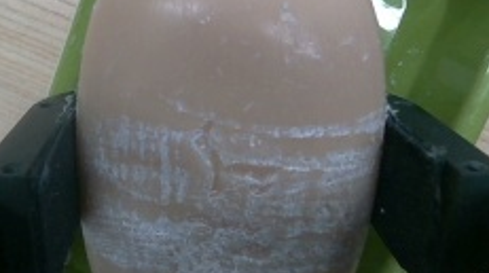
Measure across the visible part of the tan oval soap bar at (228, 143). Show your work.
Actual span ≈ 5.3 cm
Opposite edges: (79, 143), (379, 143)
Apparent span = 379 − 79 = 300 px
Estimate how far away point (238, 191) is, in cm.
7.4
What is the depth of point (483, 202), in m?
0.068
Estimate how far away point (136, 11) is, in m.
0.072
